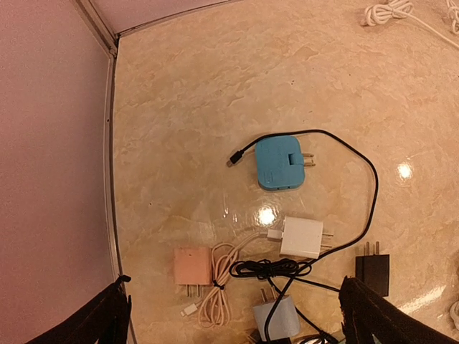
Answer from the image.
1. If a pointer landed on the black plug when it was meant for the pink charger at (191, 266), which direction would correct it, right or left?
left
2. From the camera's view, which way should the pink charger at (191, 266) be slid if it is meant to get closer to the white charger at (301, 238) sideways: right or left?
right
3. If the gripper closed right now aiming at the black plug, on which side of the black plug, from the camera's view, would the gripper close, left or right?
left
4. Reading the photo row by row from the bottom, which of the teal charger at (279, 163) or the white charger at (301, 238) would you reach first?
the white charger
